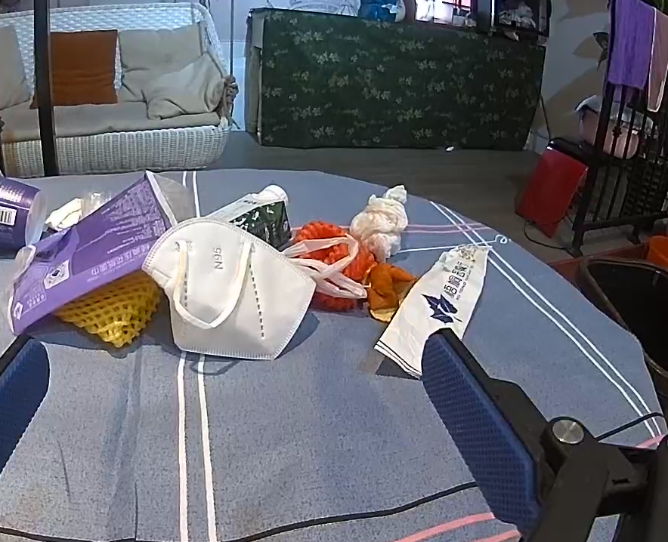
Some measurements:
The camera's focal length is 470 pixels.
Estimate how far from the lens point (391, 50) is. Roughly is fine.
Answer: 239 cm.
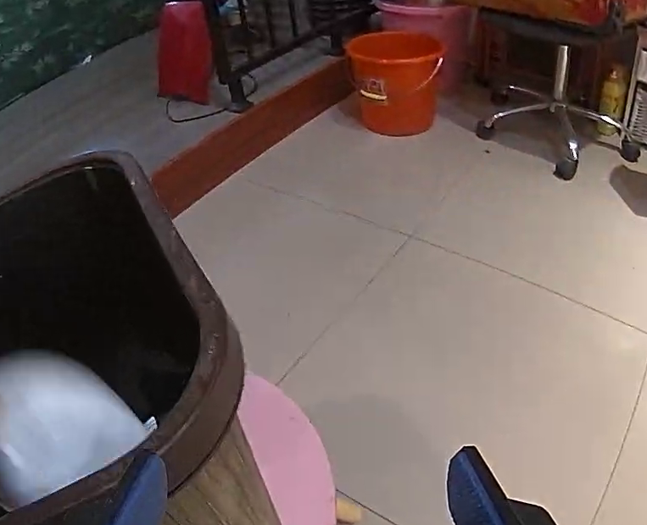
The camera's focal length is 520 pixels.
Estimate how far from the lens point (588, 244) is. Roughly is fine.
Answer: 113 cm.
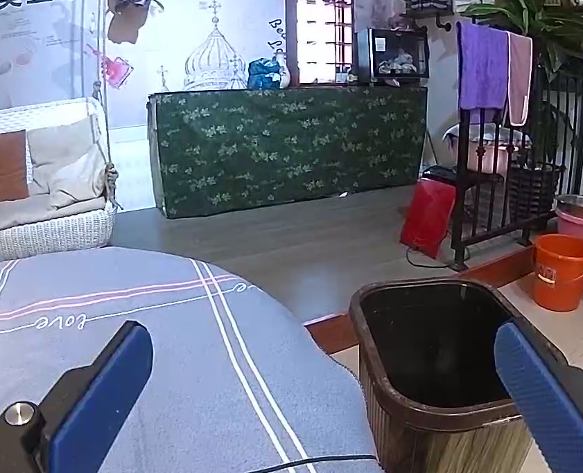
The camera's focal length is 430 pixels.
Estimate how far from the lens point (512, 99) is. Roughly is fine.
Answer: 154 cm.
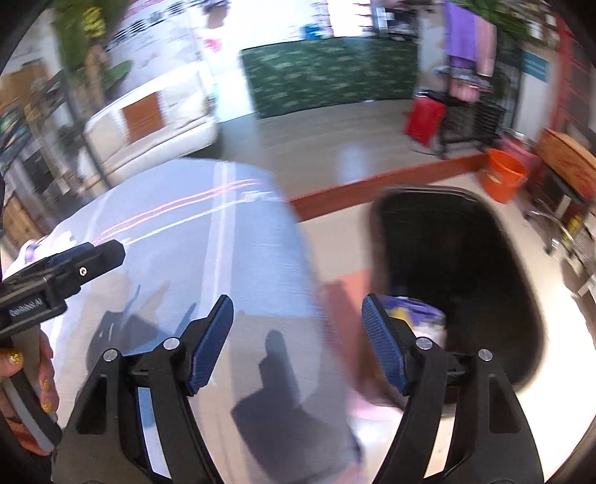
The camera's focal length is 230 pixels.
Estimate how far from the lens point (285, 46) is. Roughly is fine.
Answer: 151 cm.
